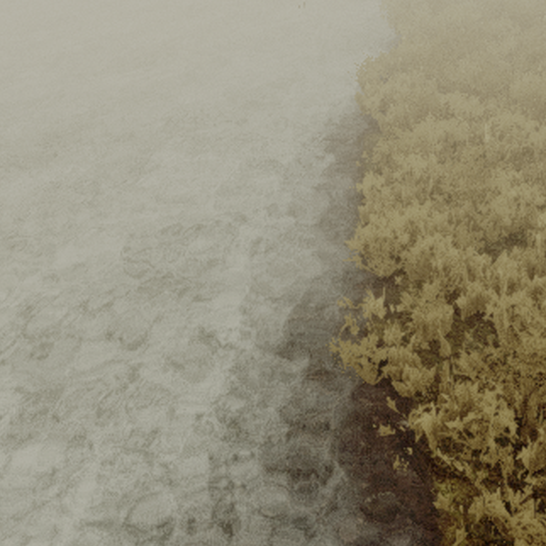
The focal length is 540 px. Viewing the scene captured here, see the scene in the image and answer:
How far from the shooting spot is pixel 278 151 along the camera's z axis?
7958 mm

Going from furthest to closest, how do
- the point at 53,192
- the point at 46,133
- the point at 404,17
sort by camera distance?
1. the point at 404,17
2. the point at 46,133
3. the point at 53,192

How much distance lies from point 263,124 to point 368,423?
6.20 metres

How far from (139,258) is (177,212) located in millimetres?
971

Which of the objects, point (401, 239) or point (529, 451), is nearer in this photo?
point (529, 451)

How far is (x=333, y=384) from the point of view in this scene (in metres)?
4.21

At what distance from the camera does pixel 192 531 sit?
3500 mm

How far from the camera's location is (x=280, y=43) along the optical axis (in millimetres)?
13146

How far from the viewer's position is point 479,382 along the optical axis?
3.43 metres

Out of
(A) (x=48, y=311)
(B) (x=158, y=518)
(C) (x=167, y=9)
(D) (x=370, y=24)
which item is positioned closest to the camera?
(B) (x=158, y=518)

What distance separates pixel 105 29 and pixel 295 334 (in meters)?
15.4

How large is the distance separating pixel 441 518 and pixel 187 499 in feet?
5.45

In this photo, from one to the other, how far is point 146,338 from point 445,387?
8.98ft

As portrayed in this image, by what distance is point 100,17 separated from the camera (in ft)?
60.6

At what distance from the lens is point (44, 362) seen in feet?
16.5

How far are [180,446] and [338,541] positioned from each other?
54.6 inches

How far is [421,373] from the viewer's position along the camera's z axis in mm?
3891

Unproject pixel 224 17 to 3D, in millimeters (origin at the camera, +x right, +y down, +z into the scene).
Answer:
(-1398, -7631, 16297)

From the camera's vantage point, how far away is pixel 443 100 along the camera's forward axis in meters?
7.39

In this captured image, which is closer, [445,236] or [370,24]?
[445,236]

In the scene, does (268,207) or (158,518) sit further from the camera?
(268,207)

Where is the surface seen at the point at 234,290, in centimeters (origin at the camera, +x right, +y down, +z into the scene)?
(-37, 18, 546)

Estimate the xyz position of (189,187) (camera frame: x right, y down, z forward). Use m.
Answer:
(-1.11, -1.16, 7.39)
